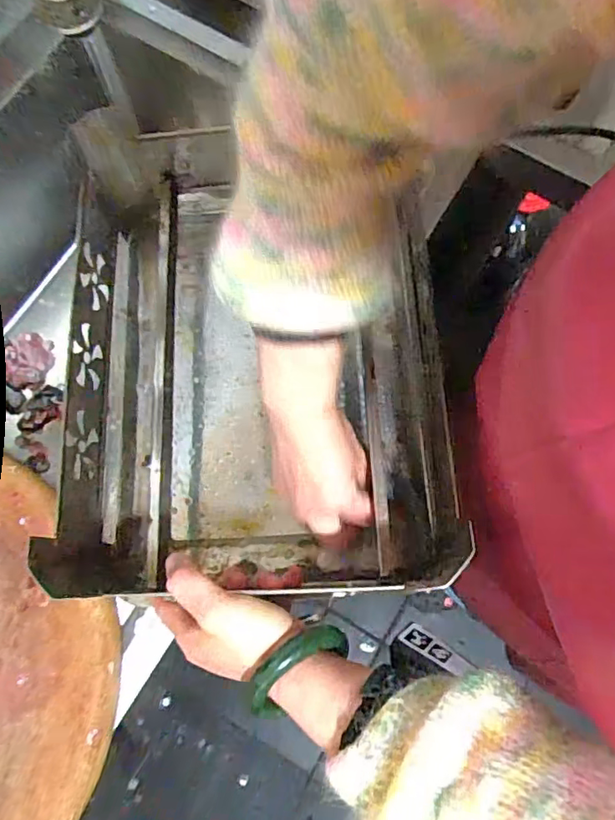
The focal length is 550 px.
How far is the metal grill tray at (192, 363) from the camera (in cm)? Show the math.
Edges: (109, 109), (109, 595)
Actual size ≈ 43.1 cm
Size in the image = 595 - 109 = 486 px
Distance from the camera = focal length · actual size / size in the image = 550 · 43.1 / 486 = 48.8 cm
